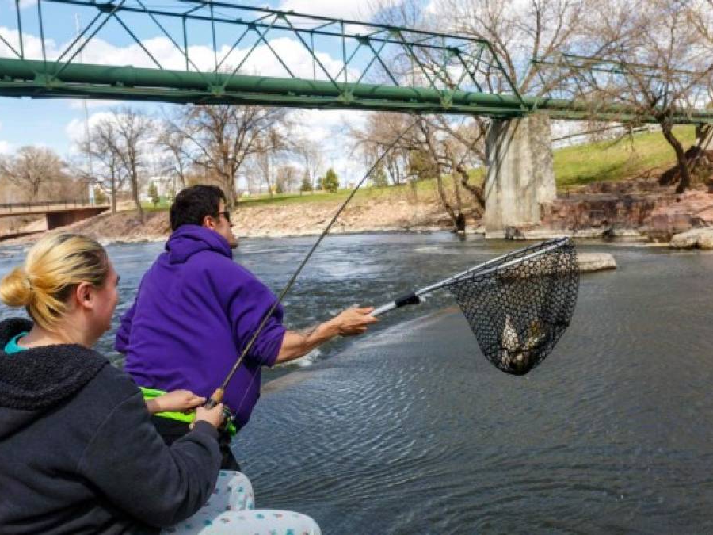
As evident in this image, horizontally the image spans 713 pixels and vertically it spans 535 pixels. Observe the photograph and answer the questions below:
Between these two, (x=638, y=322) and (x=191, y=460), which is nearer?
(x=191, y=460)

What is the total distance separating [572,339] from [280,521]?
707 cm

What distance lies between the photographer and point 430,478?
474 cm

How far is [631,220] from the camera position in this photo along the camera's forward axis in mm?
28584

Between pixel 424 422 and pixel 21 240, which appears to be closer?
pixel 424 422

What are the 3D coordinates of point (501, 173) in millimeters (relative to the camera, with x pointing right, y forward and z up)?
(7919, 37057, 5090)

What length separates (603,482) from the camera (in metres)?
4.41

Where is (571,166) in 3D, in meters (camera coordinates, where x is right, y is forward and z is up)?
(15.96, 50.39, 7.52)

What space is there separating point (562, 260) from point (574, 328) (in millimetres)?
5397

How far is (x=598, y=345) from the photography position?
329 inches

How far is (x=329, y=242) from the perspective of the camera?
122 feet

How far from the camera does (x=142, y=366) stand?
3.10m

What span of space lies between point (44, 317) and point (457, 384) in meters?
5.47

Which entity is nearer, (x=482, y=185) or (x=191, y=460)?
(x=191, y=460)

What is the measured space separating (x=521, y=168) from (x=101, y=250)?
118 feet

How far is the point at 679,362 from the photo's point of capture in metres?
7.23

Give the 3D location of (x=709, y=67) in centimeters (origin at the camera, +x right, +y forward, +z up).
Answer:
(1514, 2901, 857)

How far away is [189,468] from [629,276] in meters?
14.4

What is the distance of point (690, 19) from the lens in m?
28.7

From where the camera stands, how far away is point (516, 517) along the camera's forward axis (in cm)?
407

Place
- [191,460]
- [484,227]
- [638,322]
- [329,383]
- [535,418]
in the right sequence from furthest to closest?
[484,227] > [638,322] > [329,383] > [535,418] > [191,460]

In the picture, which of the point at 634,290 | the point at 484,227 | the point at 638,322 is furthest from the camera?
the point at 484,227

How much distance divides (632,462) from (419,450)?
155 centimetres
